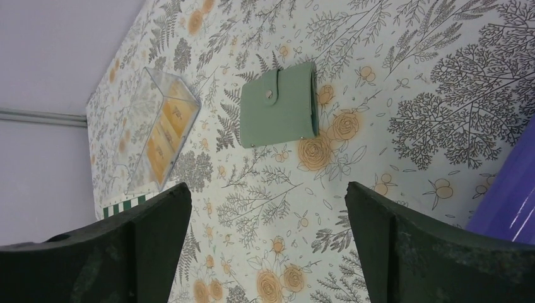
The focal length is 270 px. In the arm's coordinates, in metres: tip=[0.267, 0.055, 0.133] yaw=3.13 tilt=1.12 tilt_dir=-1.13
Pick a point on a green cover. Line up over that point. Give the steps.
Green cover: at (279, 112)
Going straight down, the gripper lands at: (368, 181)
Gap right in the image ~ -0.089 m
Gap up in the image ~ 0.075 m
Image right, in the arm's axes = (cos(yaw), sin(yaw)) = (cos(3.13), sin(3.13)) = (-1.000, 0.012)
Image up, in the arm's axes = (-sin(yaw), cos(yaw)) = (-0.012, -1.000)
Move = gap right * image right + gap up * image up = -0.089 * (-1.000, 0.012) + 0.075 * (-0.012, -1.000) = (0.088, -0.076) m
Target = tip + move = (0.267, 0.055) + (0.088, -0.076) = (0.355, -0.021) m
Length of the move = sqrt(0.088**2 + (-0.076)**2) = 0.116 m
Lined up to begin with (within 0.02 m)? 0.116 >= 0.02, so no
